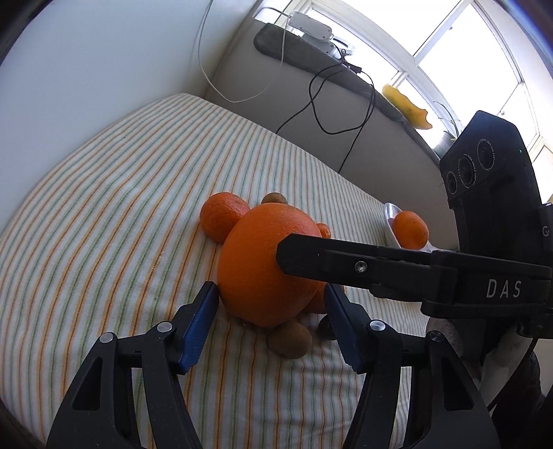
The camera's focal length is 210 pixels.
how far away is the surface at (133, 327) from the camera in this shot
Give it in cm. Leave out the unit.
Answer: 9
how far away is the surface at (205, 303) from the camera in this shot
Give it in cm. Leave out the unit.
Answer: 9
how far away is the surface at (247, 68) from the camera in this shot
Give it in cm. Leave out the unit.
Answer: 39
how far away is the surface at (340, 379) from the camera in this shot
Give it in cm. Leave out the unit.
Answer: 13
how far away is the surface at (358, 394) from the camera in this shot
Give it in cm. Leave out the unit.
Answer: 13
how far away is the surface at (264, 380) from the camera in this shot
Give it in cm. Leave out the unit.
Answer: 11
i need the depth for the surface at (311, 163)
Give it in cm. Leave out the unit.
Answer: 33
